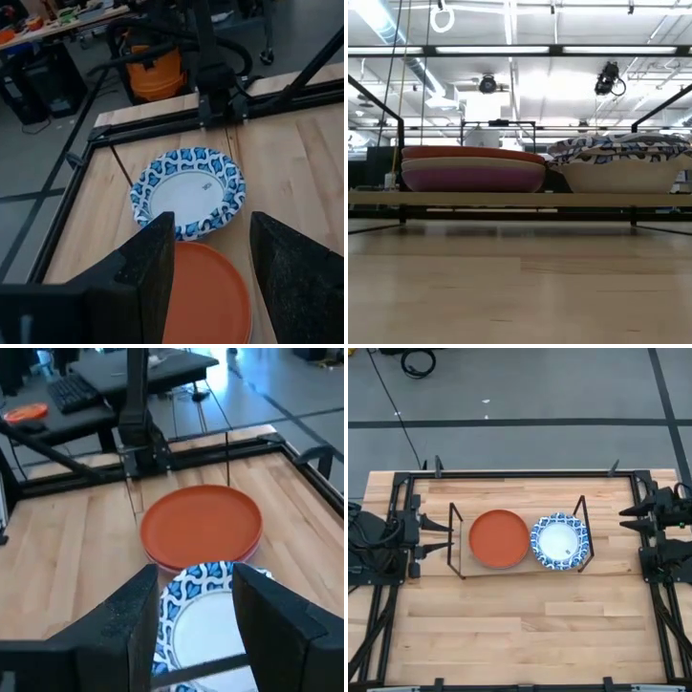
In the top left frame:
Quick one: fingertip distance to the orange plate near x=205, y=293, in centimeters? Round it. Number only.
33
